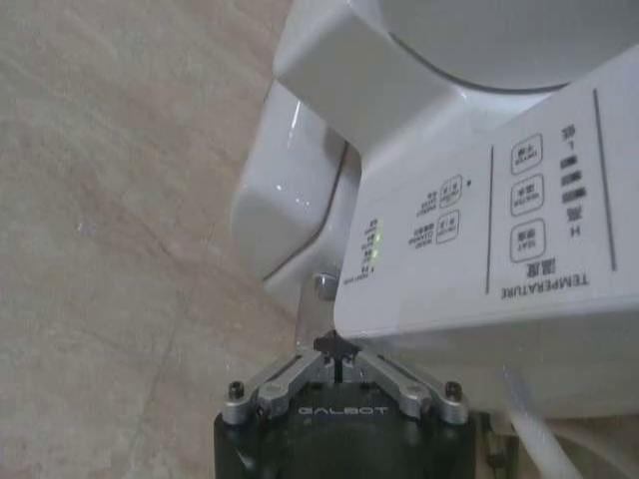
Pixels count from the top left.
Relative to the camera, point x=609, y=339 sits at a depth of 10 centimetres.
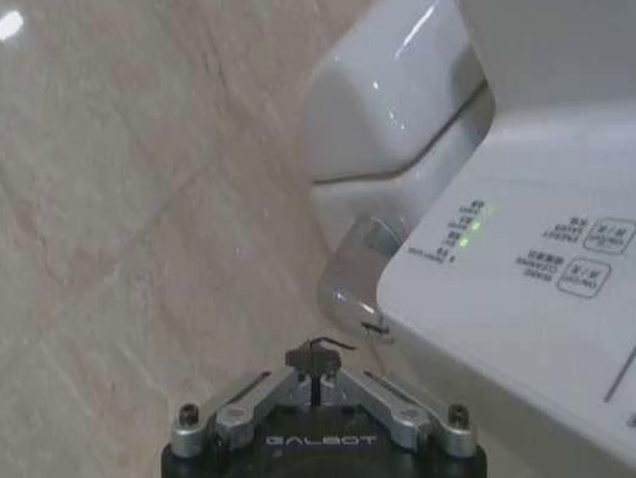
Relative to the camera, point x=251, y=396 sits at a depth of 14 centimetres.
